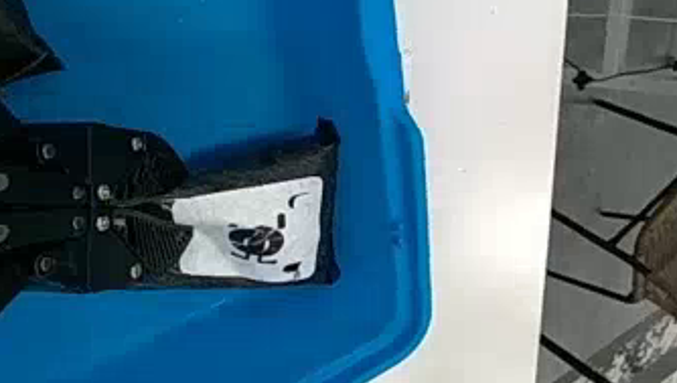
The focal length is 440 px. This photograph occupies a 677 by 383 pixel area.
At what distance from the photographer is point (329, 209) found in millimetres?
216

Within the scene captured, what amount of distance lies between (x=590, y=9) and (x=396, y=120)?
1583 mm

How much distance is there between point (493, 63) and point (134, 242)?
0.243 meters

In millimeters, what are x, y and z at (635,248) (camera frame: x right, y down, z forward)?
(827, 159, 1227)

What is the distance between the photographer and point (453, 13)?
26.1cm

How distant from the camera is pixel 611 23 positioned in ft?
3.105

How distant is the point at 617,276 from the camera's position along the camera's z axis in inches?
88.30

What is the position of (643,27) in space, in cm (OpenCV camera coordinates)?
(109.0, -58.8, 160.2)

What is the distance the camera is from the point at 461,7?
26.2cm

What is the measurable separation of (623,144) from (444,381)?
1814mm

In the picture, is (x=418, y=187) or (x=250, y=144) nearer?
(x=418, y=187)

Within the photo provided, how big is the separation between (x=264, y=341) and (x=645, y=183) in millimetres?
2272

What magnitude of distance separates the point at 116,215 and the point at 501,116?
25.8 cm

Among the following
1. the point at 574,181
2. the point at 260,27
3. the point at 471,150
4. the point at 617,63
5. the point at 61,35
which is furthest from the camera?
the point at 574,181

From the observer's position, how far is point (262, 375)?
0.208m

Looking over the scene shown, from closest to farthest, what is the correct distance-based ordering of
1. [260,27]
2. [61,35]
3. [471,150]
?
[61,35]
[260,27]
[471,150]

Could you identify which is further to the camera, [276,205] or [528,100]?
[528,100]

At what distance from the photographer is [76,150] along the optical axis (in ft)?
0.435

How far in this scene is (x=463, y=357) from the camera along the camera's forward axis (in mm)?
388

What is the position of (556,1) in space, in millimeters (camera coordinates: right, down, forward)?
(145, -127, 298)

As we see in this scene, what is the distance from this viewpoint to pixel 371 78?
0.169 meters

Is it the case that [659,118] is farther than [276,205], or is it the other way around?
[659,118]

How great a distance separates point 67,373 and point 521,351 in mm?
396
